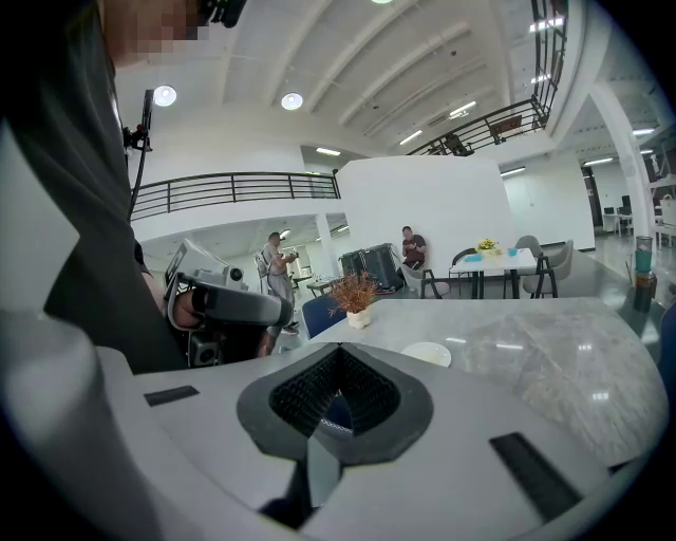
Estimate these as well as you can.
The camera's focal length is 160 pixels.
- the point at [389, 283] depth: 3.4 metres
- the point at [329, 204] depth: 4.7 metres
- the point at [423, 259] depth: 2.9 metres
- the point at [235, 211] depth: 3.2 metres
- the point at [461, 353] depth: 0.4 metres
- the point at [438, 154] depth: 3.6 metres
